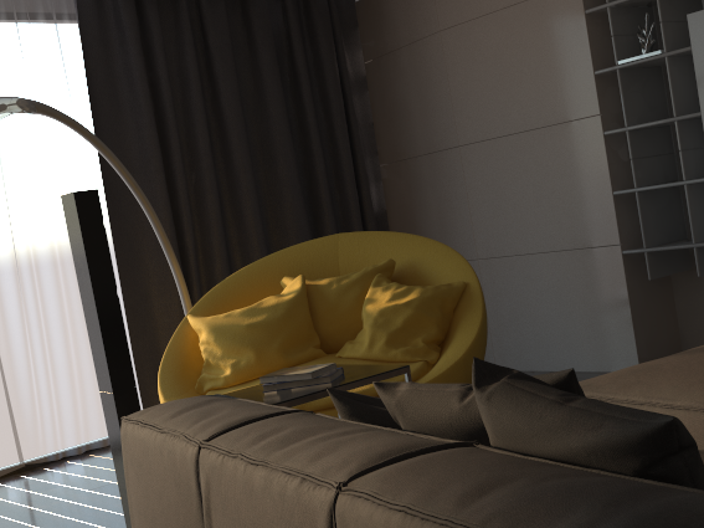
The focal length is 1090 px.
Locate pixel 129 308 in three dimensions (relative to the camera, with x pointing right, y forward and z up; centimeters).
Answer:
(-121, 627, -25)

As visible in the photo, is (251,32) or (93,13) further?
(251,32)

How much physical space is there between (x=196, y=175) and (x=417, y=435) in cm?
485

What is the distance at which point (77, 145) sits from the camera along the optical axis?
6518mm

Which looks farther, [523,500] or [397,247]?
[397,247]

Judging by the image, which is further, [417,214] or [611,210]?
[417,214]

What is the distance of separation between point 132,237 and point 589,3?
112 inches

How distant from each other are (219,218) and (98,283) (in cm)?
346

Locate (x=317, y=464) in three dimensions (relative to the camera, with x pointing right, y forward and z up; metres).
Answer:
(-0.06, 1.90, -0.34)

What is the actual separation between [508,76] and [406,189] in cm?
136

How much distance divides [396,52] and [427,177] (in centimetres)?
83

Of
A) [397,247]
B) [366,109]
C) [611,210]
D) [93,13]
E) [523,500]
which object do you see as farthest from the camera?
[366,109]

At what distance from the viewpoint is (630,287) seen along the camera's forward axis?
5.72 meters

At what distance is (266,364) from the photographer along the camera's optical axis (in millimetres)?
4931

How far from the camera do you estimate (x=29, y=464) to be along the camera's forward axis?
20.6 feet

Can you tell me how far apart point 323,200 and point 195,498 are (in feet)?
16.1

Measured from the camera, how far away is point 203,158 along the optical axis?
666 centimetres

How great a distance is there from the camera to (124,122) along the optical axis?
6400 millimetres

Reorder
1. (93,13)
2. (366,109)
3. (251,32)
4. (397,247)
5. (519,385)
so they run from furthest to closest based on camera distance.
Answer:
(366,109) > (251,32) > (93,13) > (397,247) > (519,385)

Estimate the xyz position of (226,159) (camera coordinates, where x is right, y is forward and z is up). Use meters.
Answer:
(-0.75, 6.83, 0.63)

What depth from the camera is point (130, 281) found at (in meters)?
6.31

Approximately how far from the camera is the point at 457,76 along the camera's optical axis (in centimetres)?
653

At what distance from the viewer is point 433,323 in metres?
4.82
